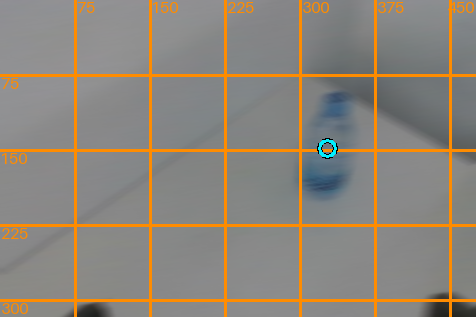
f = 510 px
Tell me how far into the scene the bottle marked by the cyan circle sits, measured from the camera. 0.642 meters
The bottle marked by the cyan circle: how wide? 0.062 meters
